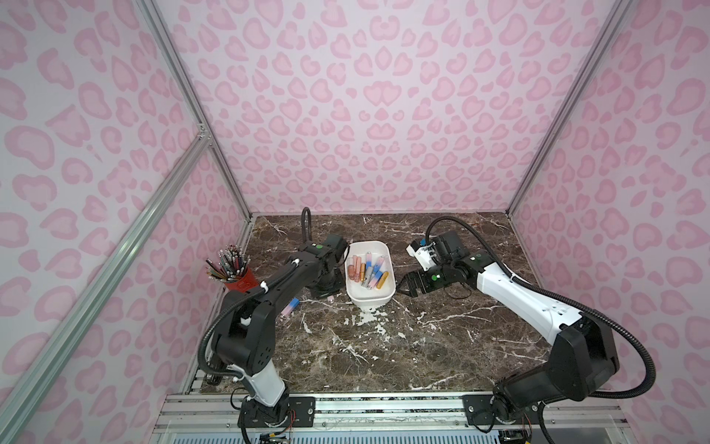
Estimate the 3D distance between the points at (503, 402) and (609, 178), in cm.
68.2
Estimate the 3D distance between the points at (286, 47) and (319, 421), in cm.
104.8
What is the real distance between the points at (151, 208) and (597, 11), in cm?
126.9
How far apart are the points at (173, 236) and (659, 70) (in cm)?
133.3
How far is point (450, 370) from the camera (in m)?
0.82
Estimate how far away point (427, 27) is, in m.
0.77
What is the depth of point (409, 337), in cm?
88.2
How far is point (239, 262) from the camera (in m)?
0.89
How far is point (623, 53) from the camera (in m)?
0.73
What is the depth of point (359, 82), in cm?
86.8
